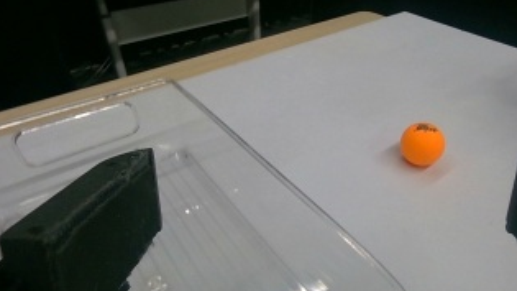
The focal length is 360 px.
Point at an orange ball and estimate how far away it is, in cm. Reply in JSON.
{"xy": [420, 138], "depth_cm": 32.0}
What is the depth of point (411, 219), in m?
0.293
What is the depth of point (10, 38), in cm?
113.1
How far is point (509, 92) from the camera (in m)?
0.463
